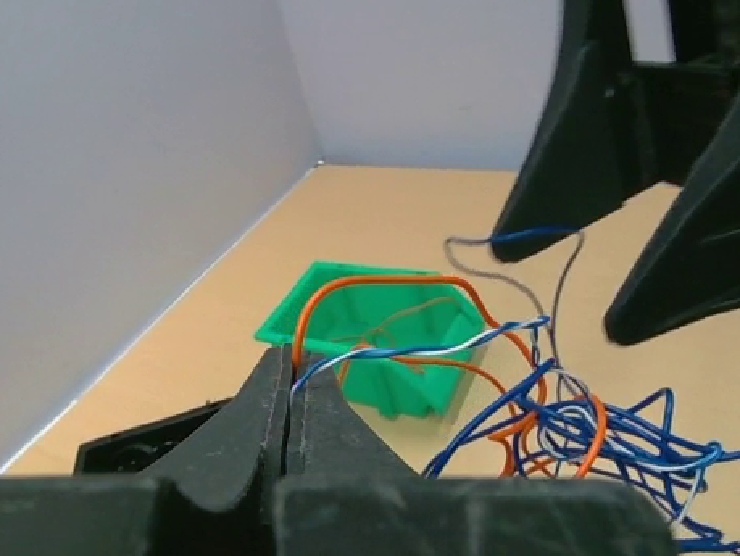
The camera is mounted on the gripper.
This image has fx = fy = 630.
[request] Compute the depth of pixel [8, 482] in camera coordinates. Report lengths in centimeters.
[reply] Pixel [8, 482] sits 3 centimeters from the camera.
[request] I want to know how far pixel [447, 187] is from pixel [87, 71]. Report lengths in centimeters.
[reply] Taking depth into account, pixel [447, 187] and pixel [87, 71] are 47 centimeters apart.
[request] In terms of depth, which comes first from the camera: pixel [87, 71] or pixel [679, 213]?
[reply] Comparing pixel [87, 71] and pixel [679, 213], the smaller distance from the camera belongs to pixel [679, 213].
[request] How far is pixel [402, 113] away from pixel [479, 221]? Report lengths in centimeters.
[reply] Between pixel [402, 113] and pixel [479, 221], the distance is 24 centimeters.
